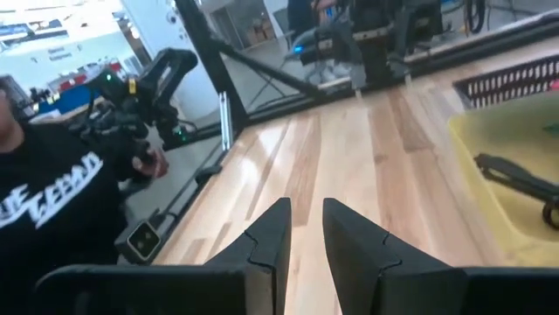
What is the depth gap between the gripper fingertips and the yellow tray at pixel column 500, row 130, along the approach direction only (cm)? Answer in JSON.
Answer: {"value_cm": 19.9}
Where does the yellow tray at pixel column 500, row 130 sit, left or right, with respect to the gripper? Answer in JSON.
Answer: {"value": "right"}
